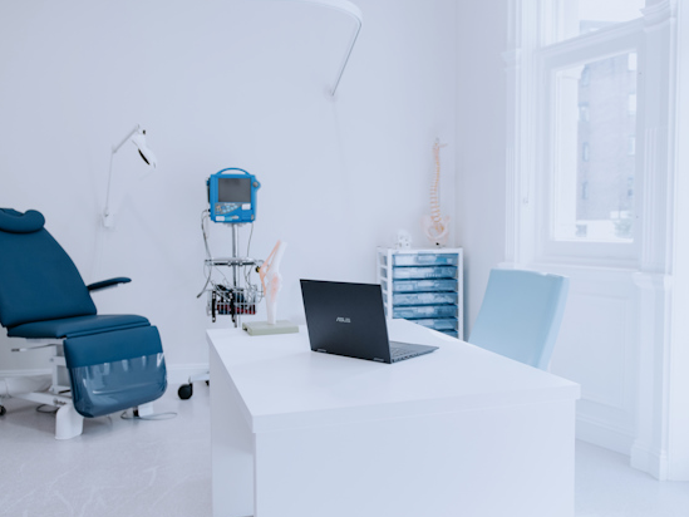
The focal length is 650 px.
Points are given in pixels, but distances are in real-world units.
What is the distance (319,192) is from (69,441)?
2.20m

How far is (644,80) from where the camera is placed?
9.50 feet

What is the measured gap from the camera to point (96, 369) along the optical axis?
337 centimetres

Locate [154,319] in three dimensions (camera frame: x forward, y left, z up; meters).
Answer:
(4.51, 1.28, -0.41)

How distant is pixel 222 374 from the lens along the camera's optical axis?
214cm

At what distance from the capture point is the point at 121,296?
449 cm

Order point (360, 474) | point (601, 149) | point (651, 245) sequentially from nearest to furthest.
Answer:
point (360, 474) < point (651, 245) < point (601, 149)

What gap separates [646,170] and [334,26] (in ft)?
8.43

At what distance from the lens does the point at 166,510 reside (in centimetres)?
255

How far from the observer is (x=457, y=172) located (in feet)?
15.2

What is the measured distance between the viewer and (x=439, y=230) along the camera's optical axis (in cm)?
450

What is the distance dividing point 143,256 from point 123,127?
868mm

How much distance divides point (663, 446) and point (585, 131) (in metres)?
1.62

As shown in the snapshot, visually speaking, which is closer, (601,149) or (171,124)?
(601,149)

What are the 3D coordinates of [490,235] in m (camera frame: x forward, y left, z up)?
(4.06, -0.91, 0.15)

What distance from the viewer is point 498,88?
3896 mm

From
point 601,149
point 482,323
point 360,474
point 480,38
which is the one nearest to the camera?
point 360,474

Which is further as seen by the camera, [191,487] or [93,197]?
[93,197]

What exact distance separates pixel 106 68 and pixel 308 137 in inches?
54.6

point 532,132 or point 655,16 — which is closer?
point 655,16

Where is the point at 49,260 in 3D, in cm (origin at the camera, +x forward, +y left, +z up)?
(400, 175, -1)

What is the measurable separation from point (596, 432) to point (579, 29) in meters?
2.11

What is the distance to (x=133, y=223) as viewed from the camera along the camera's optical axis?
4.46 m
